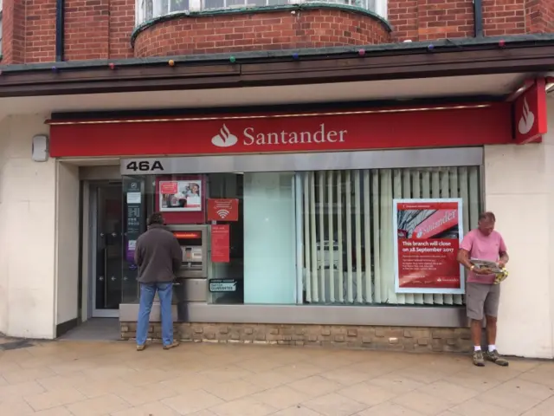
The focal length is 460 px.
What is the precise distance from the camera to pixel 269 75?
4887 millimetres

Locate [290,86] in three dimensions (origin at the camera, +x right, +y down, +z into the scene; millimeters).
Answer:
(150, -1364, 5156)

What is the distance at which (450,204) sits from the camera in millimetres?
5848

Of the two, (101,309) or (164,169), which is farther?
(101,309)

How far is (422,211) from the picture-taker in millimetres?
5898

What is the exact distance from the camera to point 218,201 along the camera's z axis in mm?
6309

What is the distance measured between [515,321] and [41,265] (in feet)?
20.4

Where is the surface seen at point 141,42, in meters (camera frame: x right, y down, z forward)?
(-1.84, -2.26, 6.26)

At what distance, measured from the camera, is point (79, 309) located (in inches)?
281

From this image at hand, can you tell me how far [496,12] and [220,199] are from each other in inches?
169

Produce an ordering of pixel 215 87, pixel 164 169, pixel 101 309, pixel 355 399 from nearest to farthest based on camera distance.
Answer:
1. pixel 355 399
2. pixel 215 87
3. pixel 164 169
4. pixel 101 309

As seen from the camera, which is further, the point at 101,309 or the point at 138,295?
the point at 101,309

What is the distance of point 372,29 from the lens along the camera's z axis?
5938 millimetres

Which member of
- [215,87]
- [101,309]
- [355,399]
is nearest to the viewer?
[355,399]

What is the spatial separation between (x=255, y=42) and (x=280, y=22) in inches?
15.0

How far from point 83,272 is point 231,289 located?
8.52ft

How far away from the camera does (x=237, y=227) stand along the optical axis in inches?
249

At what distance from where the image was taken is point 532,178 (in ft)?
18.2

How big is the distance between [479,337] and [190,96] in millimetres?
4396

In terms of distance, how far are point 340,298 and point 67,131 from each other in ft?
14.2

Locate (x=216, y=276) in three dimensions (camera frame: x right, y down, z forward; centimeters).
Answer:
(-83, 93, 630)

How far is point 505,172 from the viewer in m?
5.59
